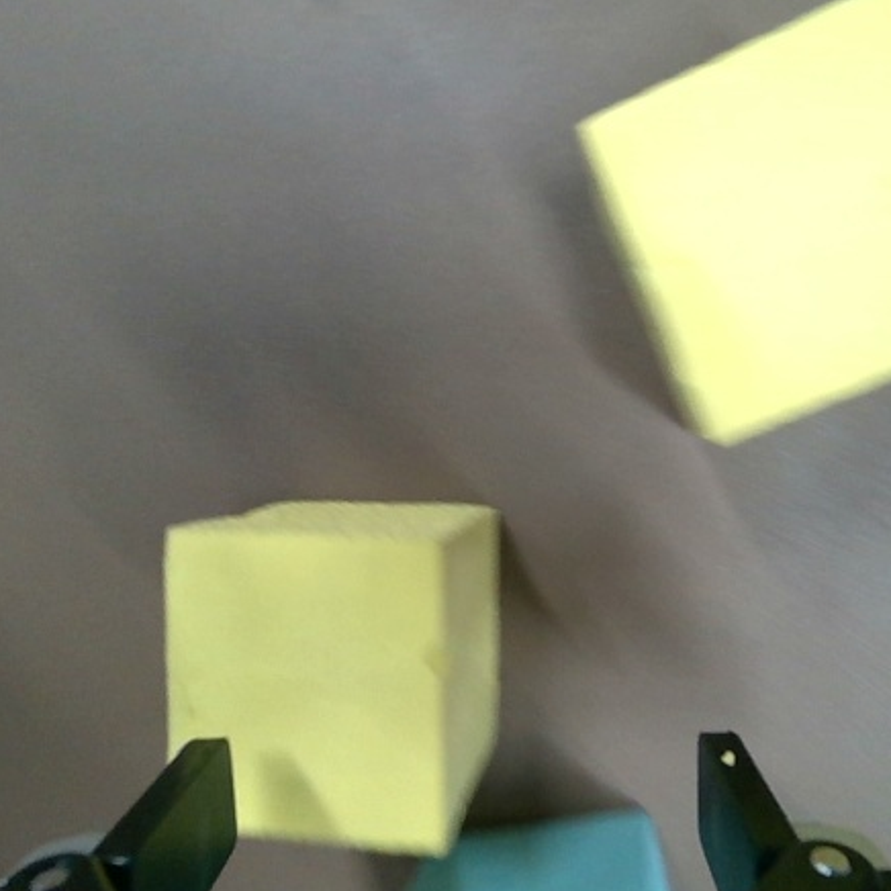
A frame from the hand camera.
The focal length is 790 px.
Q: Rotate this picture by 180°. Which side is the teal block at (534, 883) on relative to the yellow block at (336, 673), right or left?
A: Left.
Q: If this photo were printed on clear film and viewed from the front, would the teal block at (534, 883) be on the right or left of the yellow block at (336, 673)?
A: Right.
